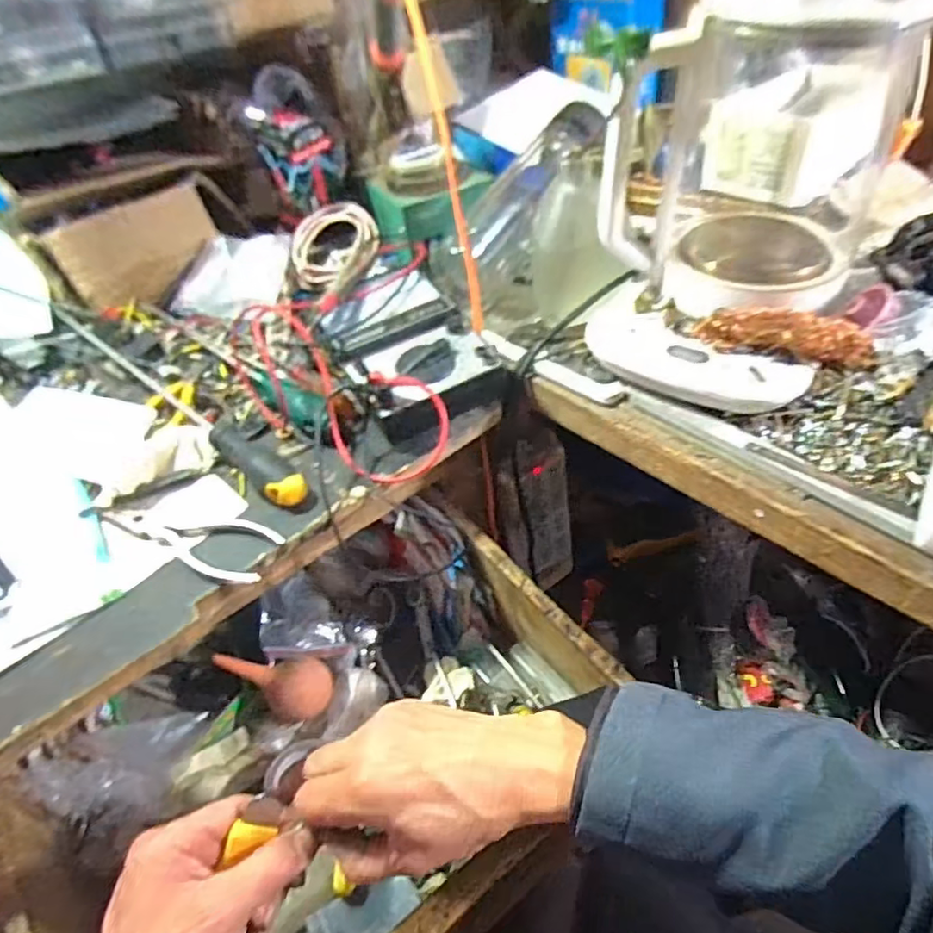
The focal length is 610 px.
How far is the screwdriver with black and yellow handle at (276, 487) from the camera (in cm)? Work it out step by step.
Edge pixels: (62, 308), (301, 510)
Real size ≈ 26.6 cm
Apparent size = sqrt((301 - 62)^2 + (510 - 308)^2) = 313 px
Distance from the camera = focal length * real size / apparent size = 610 * 26.6 / 313 = 51.8 cm
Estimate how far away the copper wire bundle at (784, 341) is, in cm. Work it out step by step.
Edge pixels: (693, 327), (875, 357)
Real size ≈ 13.2 cm
Apparent size = sqrt((875 - 693)^2 + (357 - 327)^2) = 184 px
Distance from the camera = focal length * real size / apparent size = 610 * 13.2 / 184 = 43.8 cm
